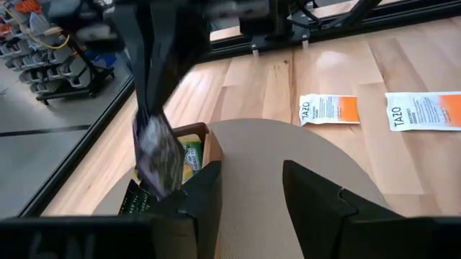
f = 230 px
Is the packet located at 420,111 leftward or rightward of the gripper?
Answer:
Right
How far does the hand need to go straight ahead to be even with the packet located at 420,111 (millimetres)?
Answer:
188 millimetres
